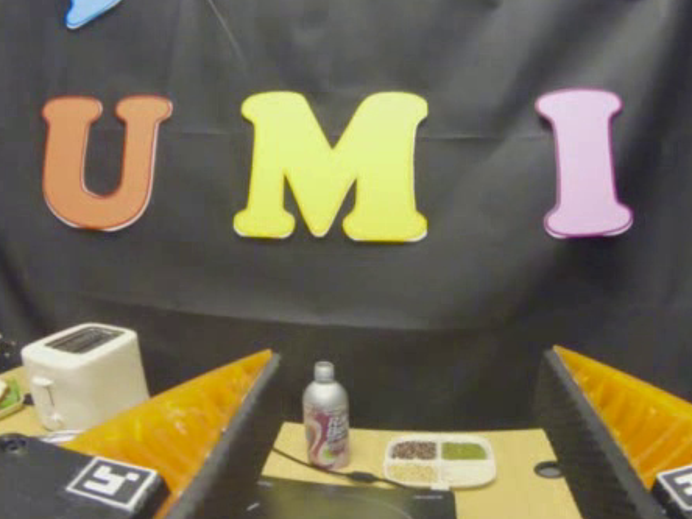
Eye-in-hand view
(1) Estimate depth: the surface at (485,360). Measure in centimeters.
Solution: 90.4 centimeters.
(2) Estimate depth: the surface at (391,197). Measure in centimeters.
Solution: 91.7 centimeters.
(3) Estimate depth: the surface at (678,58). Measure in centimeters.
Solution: 74.3 centimeters.
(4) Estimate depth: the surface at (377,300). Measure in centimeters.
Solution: 92.8 centimeters.
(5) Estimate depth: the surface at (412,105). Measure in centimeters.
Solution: 89.6 centimeters.
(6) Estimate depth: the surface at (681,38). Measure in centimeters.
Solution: 73.2 centimeters.
